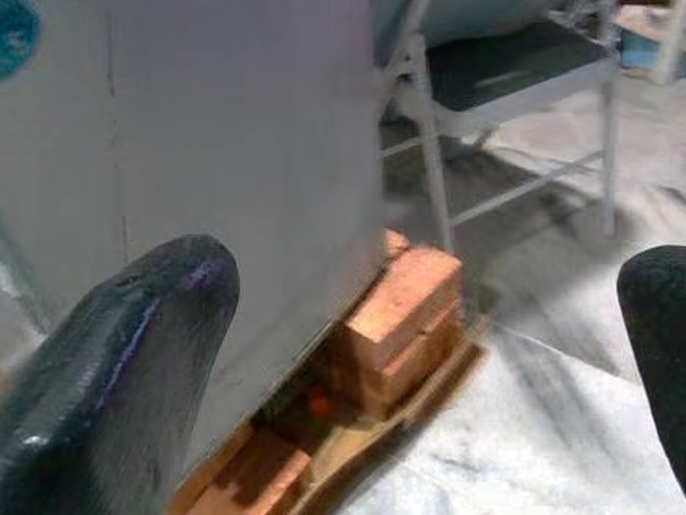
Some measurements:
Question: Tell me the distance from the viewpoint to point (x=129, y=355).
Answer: 6.9 centimetres

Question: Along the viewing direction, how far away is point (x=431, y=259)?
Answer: 94.3 centimetres

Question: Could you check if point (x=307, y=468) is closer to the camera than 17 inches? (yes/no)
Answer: no

